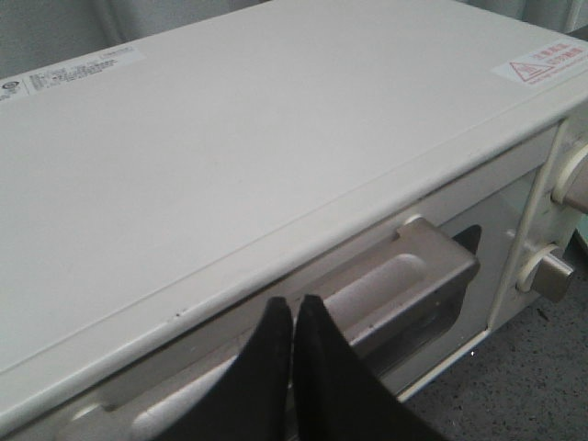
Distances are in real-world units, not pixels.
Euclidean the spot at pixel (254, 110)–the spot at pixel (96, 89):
85 mm
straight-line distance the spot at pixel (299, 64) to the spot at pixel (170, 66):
68 mm
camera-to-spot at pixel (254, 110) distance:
195 mm
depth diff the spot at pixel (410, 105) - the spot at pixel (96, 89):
-35 mm
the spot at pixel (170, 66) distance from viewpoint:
236 mm
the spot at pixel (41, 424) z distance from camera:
111 mm
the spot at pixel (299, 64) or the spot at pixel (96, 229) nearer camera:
the spot at pixel (96, 229)
